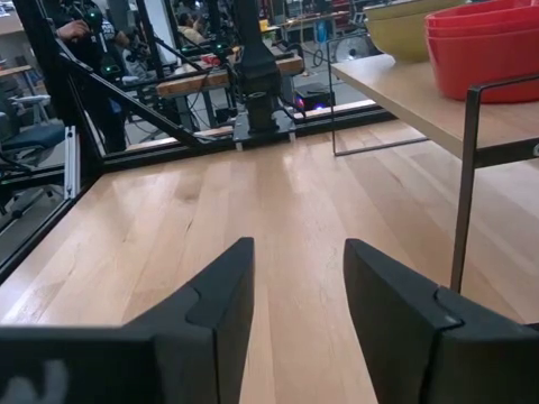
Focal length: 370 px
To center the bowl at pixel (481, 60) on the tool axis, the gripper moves 0.13 meters right and 0.06 meters up.
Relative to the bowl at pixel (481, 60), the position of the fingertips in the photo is lower.
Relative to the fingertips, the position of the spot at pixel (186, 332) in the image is lower.
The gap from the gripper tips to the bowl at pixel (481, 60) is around 0.21 meters.
